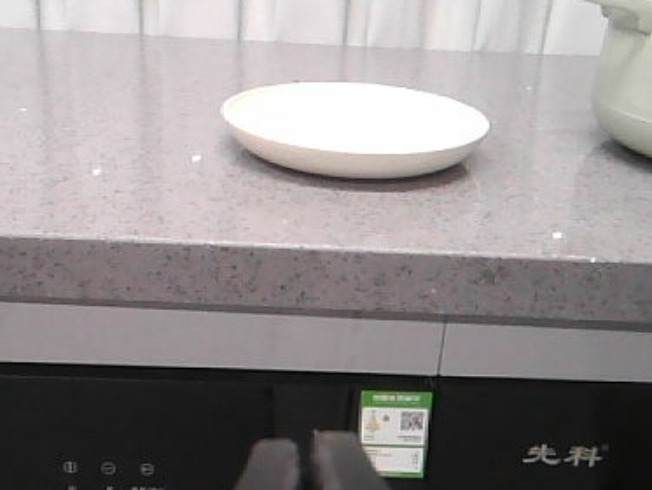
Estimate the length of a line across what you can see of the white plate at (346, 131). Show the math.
Real span ≈ 18.7 cm
Endpoints: (229, 131), (488, 131)
Span in the image = 488 - 229 = 259 px
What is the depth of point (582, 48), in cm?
106.1
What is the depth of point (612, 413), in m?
0.543
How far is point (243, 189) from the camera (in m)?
0.563
